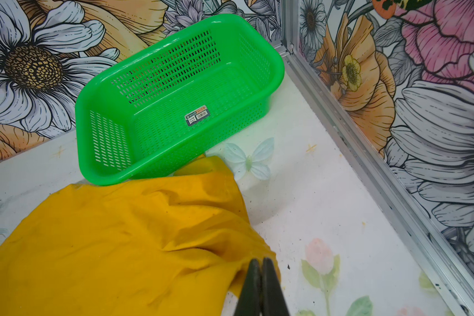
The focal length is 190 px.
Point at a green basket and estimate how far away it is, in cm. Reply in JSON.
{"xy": [189, 91], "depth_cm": 46.0}
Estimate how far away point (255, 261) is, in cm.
9.0
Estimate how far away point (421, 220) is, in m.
0.322
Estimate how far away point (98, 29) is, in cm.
37.5
